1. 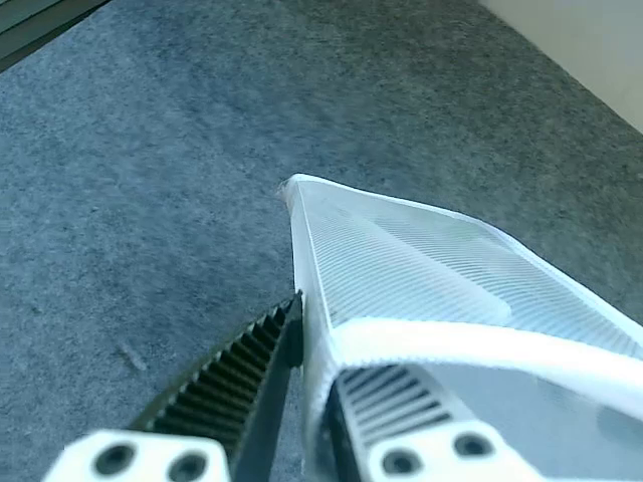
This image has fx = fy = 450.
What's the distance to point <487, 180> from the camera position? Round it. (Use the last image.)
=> 16 inches.
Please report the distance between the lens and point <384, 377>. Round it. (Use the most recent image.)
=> 4 inches.
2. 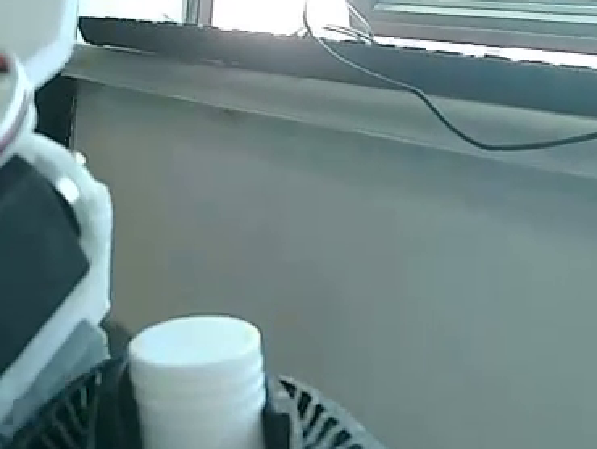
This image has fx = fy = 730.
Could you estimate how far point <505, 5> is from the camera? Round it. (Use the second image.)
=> 30 inches.
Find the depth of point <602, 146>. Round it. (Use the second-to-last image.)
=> 17 inches.
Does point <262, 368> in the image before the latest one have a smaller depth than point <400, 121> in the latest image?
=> Yes.
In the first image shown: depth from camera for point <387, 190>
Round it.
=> 15 inches.
